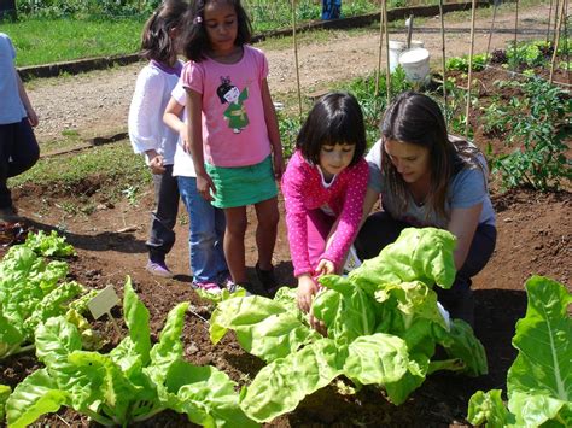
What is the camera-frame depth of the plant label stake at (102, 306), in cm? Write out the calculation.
Edge pixels: (97, 291), (120, 335)
Physical span across the view ≈ 19.4 cm
Span in pixels = √((120 - 97)² + (335 - 291)²) = 50 px
Focal length ≈ 790 px
Distance from the camera = focal length · physical span / span in pixels = 790 · 19.4 / 50 = 306.5 cm
